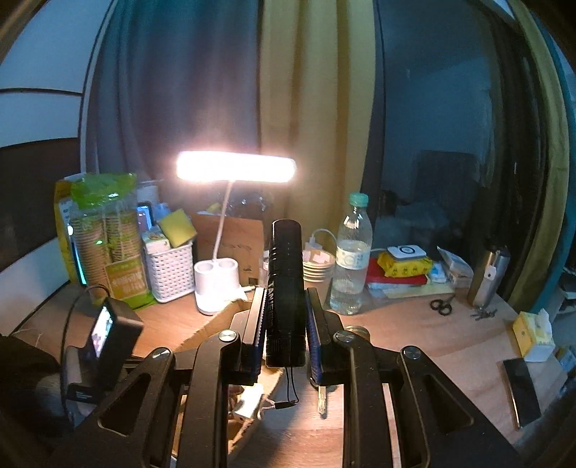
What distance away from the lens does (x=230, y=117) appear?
443 millimetres

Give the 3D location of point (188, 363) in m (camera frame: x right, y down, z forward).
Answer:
(-0.035, 0.046, 0.064)

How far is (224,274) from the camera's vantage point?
42.5 cm

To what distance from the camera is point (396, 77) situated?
499 millimetres

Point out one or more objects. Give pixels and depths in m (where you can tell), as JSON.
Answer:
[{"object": "yellow tissue box", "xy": [534, 333]}, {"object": "black flashlight", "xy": [284, 274], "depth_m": 0.120}]

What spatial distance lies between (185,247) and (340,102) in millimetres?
465

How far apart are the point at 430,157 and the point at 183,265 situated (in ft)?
2.566

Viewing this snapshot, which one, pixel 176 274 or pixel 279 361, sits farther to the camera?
pixel 176 274

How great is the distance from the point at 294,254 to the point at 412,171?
0.654 meters

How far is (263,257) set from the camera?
1.491ft

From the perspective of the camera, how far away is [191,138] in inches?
19.00

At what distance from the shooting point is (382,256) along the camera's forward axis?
0.522 meters

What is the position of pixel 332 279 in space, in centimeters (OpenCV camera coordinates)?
(9.0, 8.4, 41.5)

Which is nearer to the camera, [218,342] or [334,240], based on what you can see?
[218,342]

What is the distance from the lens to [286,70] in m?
0.402

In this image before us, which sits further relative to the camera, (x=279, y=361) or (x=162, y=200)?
(x=162, y=200)

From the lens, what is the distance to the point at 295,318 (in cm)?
10.6

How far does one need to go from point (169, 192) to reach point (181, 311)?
0.328 meters
